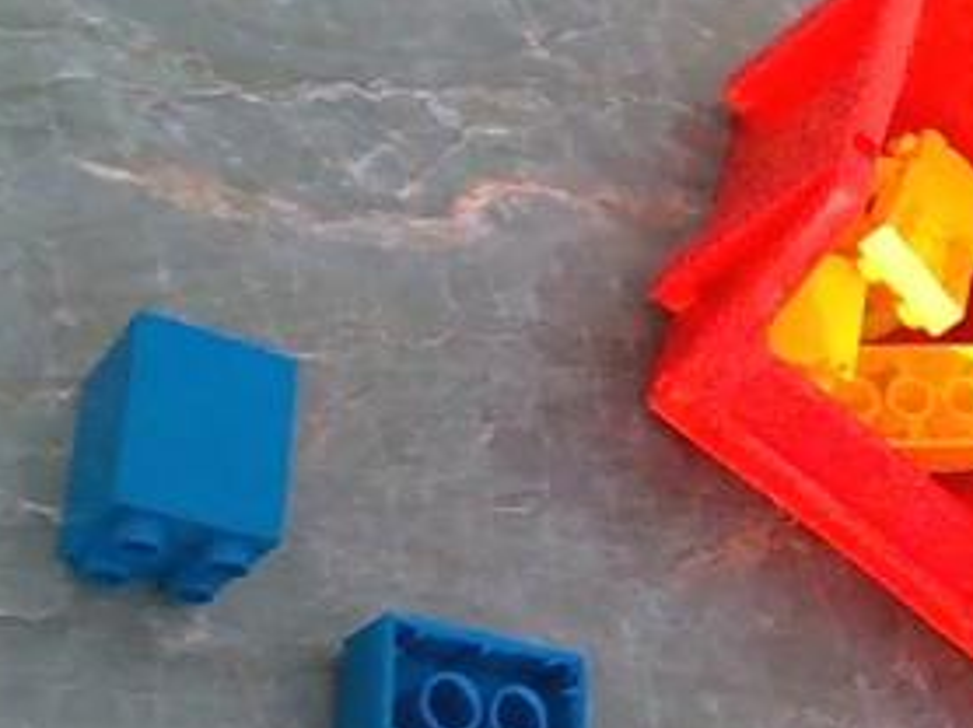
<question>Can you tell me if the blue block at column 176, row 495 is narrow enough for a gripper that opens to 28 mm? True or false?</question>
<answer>false</answer>
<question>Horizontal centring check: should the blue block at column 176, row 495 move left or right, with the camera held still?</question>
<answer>right</answer>
